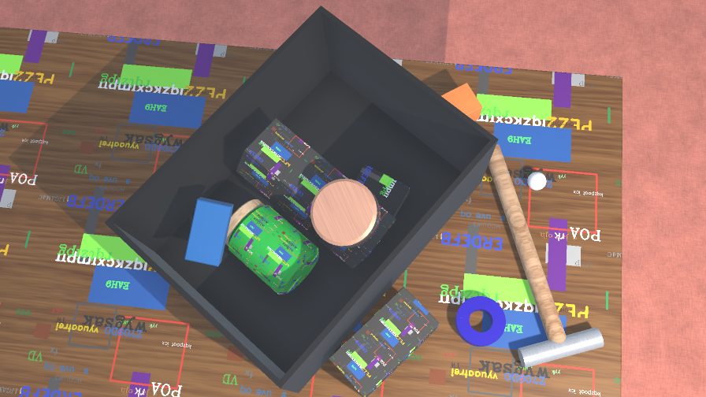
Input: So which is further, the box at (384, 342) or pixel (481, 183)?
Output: pixel (481, 183)
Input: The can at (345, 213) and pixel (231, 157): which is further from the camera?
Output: pixel (231, 157)
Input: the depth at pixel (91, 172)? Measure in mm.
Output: 1064
